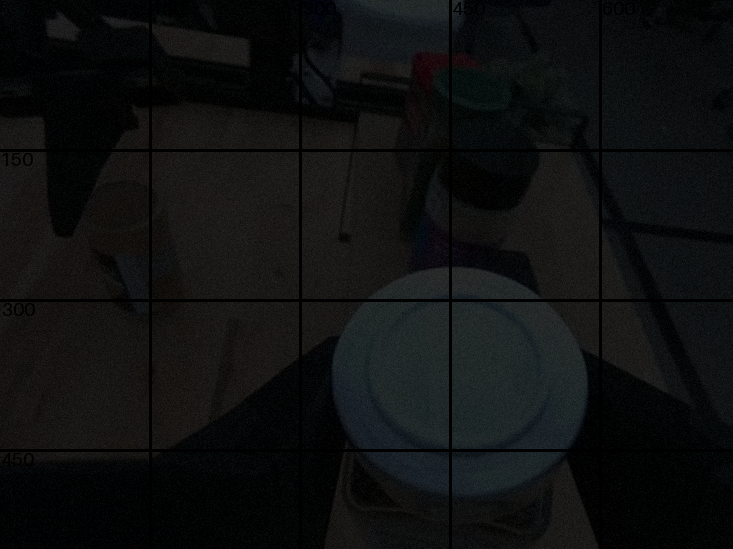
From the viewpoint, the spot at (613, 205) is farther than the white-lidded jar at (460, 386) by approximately two hundred three centimetres.
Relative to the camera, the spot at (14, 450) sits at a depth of thirty-six centimetres.
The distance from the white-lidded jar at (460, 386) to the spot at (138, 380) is thirty-eight centimetres.
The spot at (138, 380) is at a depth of forty centimetres.
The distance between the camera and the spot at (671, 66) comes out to three hundred seventeen centimetres.
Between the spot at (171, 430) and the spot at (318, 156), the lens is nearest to the spot at (171, 430).
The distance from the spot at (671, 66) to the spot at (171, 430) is three hundred eighty-seven centimetres.
